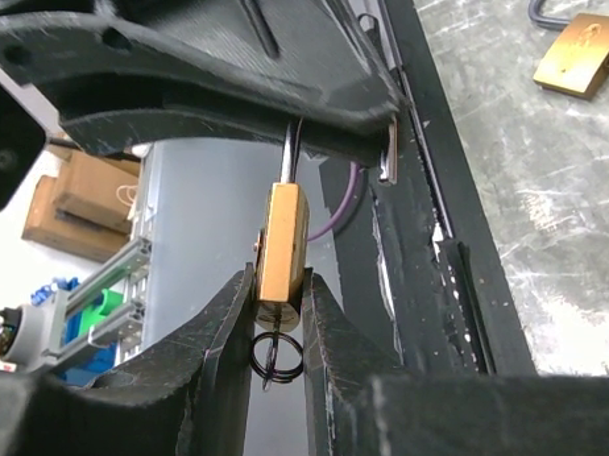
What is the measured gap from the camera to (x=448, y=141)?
1.641 feet

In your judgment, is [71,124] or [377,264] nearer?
[71,124]

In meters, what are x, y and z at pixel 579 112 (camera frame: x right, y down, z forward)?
(0.219, -0.092, 0.412)

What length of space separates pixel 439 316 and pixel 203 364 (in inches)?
14.84

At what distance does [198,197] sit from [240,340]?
73.1 cm

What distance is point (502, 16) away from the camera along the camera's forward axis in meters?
0.508

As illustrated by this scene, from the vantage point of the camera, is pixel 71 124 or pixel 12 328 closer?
pixel 71 124

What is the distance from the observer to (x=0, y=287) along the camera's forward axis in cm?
227.9

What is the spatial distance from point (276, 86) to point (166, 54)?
0.112 ft

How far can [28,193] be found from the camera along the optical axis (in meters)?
2.492

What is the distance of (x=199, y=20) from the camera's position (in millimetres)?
145

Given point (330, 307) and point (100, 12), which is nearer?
point (330, 307)

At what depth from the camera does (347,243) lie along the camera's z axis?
1.762 ft

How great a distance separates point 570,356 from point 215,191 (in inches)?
21.69

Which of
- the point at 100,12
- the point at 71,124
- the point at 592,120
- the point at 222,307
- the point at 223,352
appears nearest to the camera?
the point at 223,352

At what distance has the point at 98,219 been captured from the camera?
2.481 metres

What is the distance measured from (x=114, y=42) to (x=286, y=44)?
0.050 m

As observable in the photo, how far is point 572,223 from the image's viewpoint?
1.259 ft

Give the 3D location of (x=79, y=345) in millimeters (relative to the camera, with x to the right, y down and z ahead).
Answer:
(-381, 200, 874)

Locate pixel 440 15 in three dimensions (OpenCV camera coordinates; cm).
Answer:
(15.3, -23.8, 57.5)

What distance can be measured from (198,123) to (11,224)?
261.3 cm

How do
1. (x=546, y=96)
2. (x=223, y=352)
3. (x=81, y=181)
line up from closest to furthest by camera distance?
(x=223, y=352) < (x=546, y=96) < (x=81, y=181)

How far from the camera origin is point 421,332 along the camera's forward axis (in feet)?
1.436
